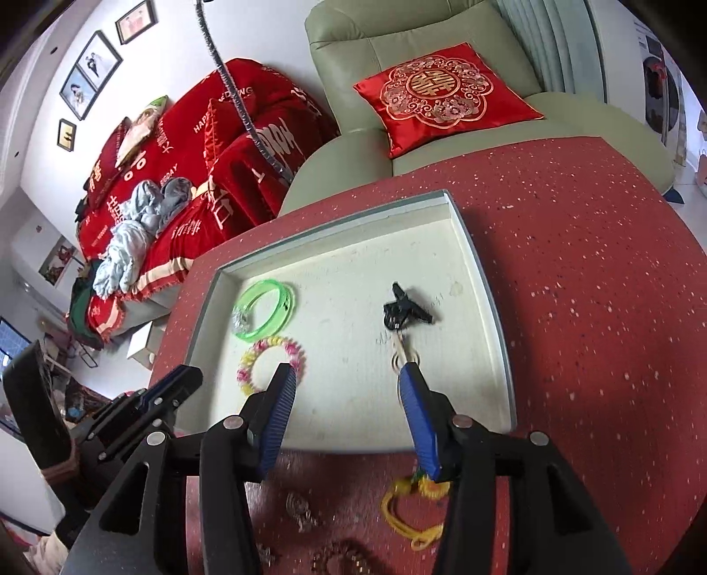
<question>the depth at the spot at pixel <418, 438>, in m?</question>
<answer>0.083 m</answer>
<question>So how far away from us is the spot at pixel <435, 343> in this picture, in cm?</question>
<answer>19.1 cm</answer>
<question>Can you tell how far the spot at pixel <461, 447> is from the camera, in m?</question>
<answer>0.067 m</answer>
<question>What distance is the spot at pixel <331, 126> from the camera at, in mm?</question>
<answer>1183 mm</answer>
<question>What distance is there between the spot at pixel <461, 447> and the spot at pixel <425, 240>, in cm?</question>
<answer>21.3 cm</answer>
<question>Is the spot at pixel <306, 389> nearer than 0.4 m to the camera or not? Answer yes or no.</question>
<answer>Yes</answer>
